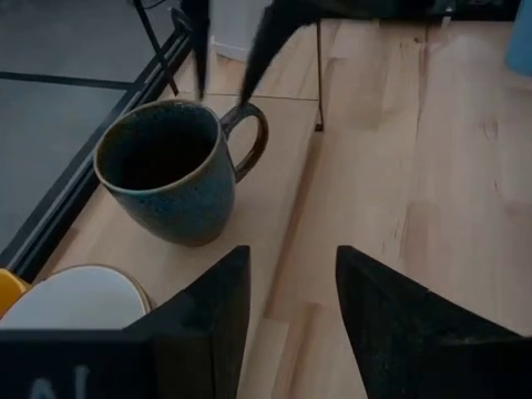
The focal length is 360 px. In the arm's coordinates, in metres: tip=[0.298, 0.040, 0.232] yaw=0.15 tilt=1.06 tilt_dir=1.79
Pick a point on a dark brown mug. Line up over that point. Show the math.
Dark brown mug: at (170, 166)
Spot straight below the gripper: below the picture
Error right in the picture ≈ -0.115 m
Error up in the picture ≈ 0.182 m
Picture right, in the arm's axes = (cos(yaw), sin(yaw)) = (cos(0.15), sin(0.15)) = (0.989, 0.149)
Picture up, in the arm's axes = (-sin(yaw), cos(yaw)) = (-0.149, 0.989)
Move = error right × picture right + error up × picture up = -0.115 × (0.989, 0.149) + 0.182 × (-0.149, 0.989) = (-0.141, 0.163) m
Target = tip + move = (0.298, 0.040) + (-0.141, 0.163) = (0.157, 0.203) m
Distance to move = √((-0.141)² + 0.163²) = 0.216 m
Lined up already (within 0.02 m)? 0.216 ≥ 0.02, so no
